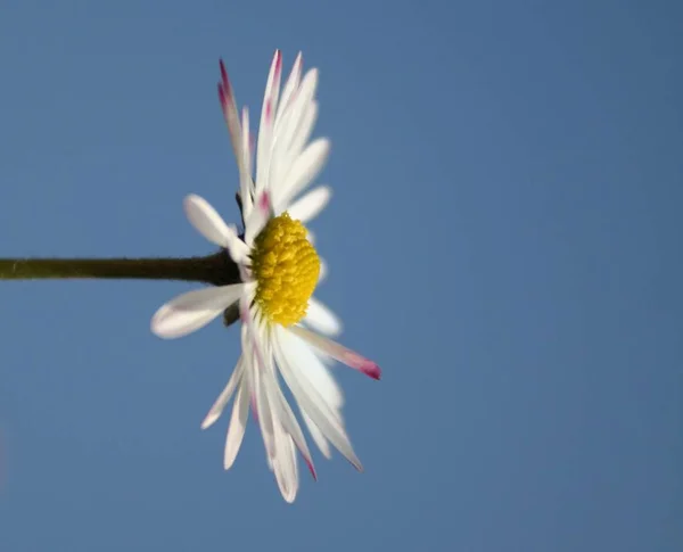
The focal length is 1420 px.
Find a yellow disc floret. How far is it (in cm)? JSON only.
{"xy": [284, 270], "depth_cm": 7.3}
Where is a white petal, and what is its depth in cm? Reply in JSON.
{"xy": [268, 122], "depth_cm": 7.1}
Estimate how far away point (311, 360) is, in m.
0.079
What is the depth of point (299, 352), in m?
0.078
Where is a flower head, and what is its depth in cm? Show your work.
Position in the image: (274, 283)
Endpoints: (274, 55), (285, 499)
Span in pixels = √((285 - 274)² + (499 - 55)²) = 444 px
Actual span ≈ 2.3 cm
Depth = focal length × actual span / span in pixels = 1420 × 2.3 / 444 = 7.4 cm
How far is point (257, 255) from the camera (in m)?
0.073
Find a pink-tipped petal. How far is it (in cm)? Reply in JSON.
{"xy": [338, 352], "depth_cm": 7.5}
